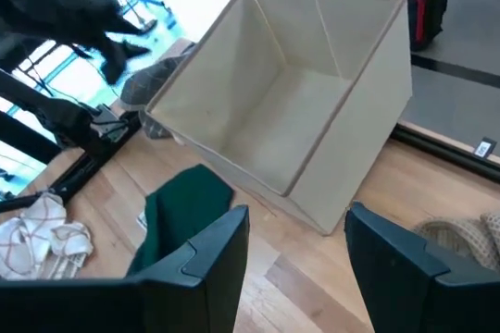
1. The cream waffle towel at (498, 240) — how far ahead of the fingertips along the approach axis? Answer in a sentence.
Moving straight along its axis, the tool tip reaches the level of the cream waffle towel at (498, 240) after 20.9 centimetres.
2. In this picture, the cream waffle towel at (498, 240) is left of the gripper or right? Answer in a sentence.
Aligning the TCP with the cream waffle towel at (498, 240) requires a shift to the right.
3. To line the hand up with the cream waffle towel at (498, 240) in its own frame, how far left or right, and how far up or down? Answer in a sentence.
Aligning the claw with the cream waffle towel at (498, 240) in the end effector's frame takes 26.2 centimetres right and 15.2 centimetres down.
